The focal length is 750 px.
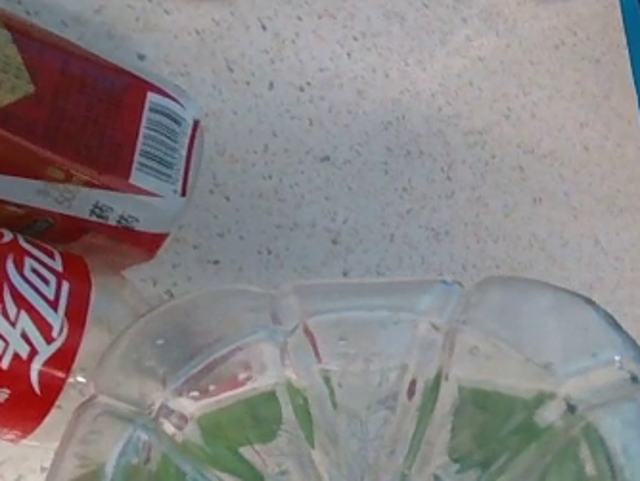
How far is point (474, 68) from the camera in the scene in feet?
1.651

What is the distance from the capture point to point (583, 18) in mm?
634

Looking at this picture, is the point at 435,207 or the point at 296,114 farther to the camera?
the point at 435,207

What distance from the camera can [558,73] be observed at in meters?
0.581

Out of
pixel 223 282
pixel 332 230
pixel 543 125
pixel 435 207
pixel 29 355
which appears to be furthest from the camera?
pixel 543 125

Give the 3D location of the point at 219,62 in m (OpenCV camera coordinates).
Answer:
(-0.048, -0.085, 0.358)

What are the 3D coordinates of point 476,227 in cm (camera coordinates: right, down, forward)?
(9.8, -0.8, 46.6)

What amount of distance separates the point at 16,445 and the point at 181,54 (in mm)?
182

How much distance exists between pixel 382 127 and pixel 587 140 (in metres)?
0.240

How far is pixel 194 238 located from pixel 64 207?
99 mm

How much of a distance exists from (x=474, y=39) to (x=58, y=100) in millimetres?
351

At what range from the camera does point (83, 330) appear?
22.2 cm

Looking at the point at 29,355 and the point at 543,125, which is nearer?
the point at 29,355

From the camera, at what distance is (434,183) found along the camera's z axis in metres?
0.447

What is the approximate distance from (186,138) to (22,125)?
55 mm

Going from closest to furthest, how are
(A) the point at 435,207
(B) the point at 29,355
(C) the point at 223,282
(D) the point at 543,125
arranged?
(B) the point at 29,355 → (C) the point at 223,282 → (A) the point at 435,207 → (D) the point at 543,125

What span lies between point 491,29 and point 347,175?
205 mm

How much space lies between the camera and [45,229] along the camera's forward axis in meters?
0.234

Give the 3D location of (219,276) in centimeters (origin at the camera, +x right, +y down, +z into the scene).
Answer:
(-4.4, 1.6, 33.2)

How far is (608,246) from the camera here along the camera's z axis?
1.885ft

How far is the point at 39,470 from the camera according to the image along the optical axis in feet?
0.868

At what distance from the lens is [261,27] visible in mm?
381

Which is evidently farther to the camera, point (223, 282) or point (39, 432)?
point (223, 282)
